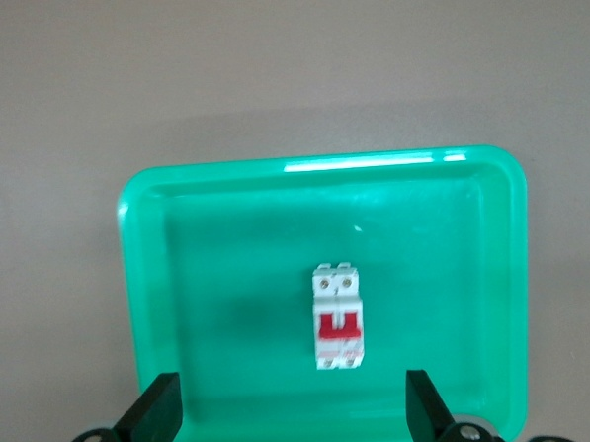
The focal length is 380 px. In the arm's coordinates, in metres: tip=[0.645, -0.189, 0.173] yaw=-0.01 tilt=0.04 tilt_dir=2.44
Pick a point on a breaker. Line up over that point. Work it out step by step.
Breaker: pixel (338, 329)
Going straight down, the gripper lands at: (310, 286)
Error right in the image ≈ 0.023 m
Error up in the image ≈ -0.019 m
Image right, in the arm's axes = (cos(yaw), sin(yaw)) = (cos(-0.01), sin(-0.01)) = (1.000, -0.010)
Image up, in the arm's axes = (-sin(yaw), cos(yaw)) = (0.010, 1.000)
Move = error right · image right + error up · image up = 0.023 · (1.000, -0.010) + (-0.019) · (0.010, 1.000) = (0.023, -0.019) m
New position = tip + move = (0.645, -0.189) + (0.023, -0.019) = (0.668, -0.208) m
Length of the move = √(0.023² + (-0.019)²) = 0.030 m
Lined up to begin with (within 0.02 m)? 0.030 ≥ 0.02, so no
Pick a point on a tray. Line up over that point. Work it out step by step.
Tray: pixel (199, 257)
Going straight down, the gripper lands at: (310, 286)
Error right in the image ≈ -0.099 m
Error up in the image ≈ 0.026 m
Image right, in the arm's axes = (cos(yaw), sin(yaw)) = (cos(-0.01), sin(-0.01)) = (1.000, -0.010)
Image up, in the arm's axes = (-sin(yaw), cos(yaw)) = (0.010, 1.000)
Move = error right · image right + error up · image up = -0.099 · (1.000, -0.010) + 0.026 · (0.010, 1.000) = (-0.099, 0.027) m
New position = tip + move = (0.645, -0.189) + (-0.099, 0.027) = (0.546, -0.162) m
Length of the move = √((-0.099)² + 0.027²) = 0.103 m
Lined up to begin with (within 0.02 m)? 0.103 ≥ 0.02, so no
